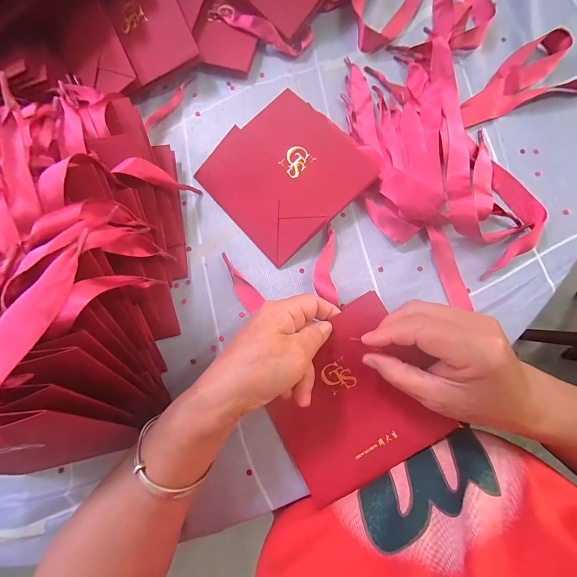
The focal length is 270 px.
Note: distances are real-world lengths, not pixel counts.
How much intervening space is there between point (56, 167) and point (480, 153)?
1.253ft

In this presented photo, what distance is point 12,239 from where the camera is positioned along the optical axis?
0.16 m

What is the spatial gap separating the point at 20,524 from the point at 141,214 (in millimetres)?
295

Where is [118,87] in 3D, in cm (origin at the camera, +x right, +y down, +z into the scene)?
(-18.0, -21.4, 28.7)

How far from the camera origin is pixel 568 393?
21.1cm

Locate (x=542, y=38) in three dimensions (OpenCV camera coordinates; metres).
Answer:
(0.276, -0.271, 0.293)

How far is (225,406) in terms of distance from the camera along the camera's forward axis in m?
0.17

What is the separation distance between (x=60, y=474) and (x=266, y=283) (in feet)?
0.85

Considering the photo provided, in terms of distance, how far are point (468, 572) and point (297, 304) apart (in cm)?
18.7

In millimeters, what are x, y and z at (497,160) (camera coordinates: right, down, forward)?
(224, -138, 290)

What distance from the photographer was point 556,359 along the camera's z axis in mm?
1162

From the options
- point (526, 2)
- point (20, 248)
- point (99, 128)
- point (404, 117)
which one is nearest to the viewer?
point (20, 248)

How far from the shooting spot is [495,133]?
29.4 centimetres

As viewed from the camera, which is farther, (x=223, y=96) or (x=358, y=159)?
(x=223, y=96)

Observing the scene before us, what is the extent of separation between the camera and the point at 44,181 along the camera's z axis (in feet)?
0.63

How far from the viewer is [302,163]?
277 millimetres

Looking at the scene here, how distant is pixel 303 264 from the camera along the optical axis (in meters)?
0.28

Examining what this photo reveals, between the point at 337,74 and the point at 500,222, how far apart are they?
24.2 cm

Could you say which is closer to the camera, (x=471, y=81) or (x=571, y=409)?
(x=571, y=409)

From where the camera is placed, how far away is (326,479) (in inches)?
9.09

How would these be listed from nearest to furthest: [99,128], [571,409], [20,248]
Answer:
1. [20,248]
2. [571,409]
3. [99,128]

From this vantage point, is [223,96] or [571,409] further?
[223,96]

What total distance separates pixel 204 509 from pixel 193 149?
35.4 cm
